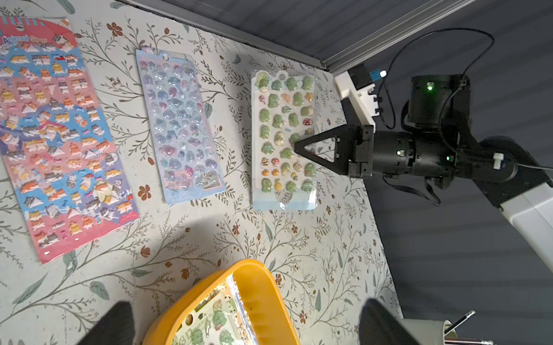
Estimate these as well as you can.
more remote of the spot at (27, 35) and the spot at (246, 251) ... the spot at (246, 251)
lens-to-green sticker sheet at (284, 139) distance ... 44.4 centimeters
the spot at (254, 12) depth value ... 53.4 centimeters
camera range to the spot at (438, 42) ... 70.6 centimeters
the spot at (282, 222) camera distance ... 50.4 centimeters
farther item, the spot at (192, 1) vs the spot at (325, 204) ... the spot at (325, 204)
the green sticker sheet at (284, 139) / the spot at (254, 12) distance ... 25.6 centimeters
